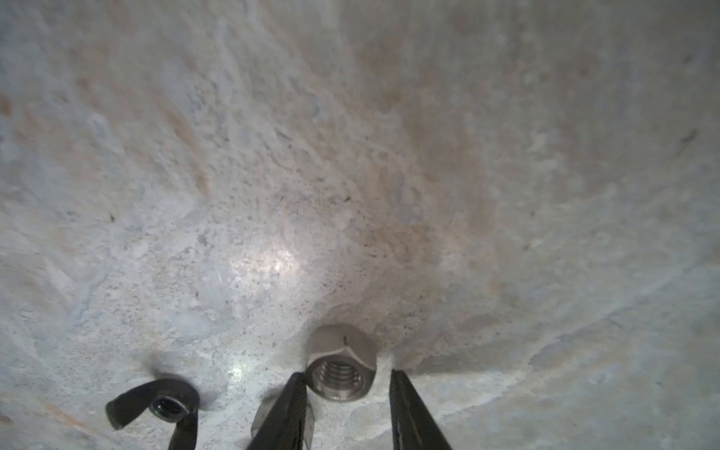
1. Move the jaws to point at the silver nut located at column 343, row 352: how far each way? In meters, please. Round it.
0.00 left, then 0.02 up
